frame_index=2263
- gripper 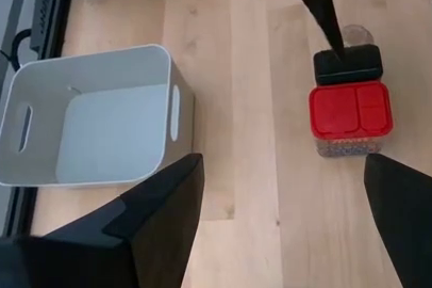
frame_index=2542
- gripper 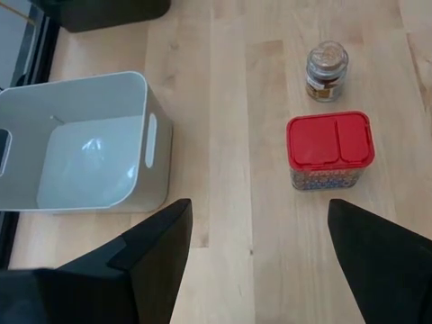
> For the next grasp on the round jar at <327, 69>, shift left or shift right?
right
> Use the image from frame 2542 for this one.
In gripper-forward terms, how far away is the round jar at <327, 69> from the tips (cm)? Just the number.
19.7
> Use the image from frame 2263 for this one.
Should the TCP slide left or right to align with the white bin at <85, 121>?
left
